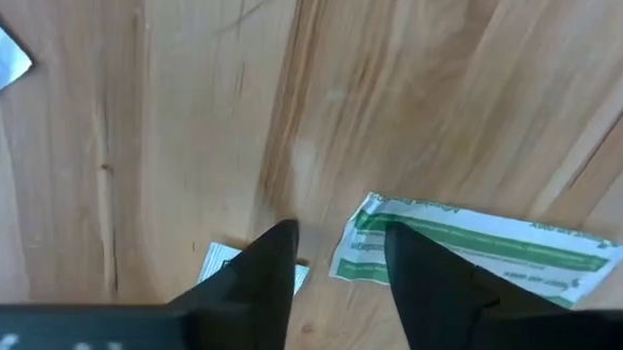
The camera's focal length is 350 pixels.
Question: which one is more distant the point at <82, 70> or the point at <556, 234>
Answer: The point at <556, 234>, it's more distant.

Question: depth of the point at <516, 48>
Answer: I'd estimate 0.074 m.

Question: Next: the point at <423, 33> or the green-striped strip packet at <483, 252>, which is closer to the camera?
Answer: That's the point at <423, 33>.

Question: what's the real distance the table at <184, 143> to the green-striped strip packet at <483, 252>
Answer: Estimated: 0.089 m.

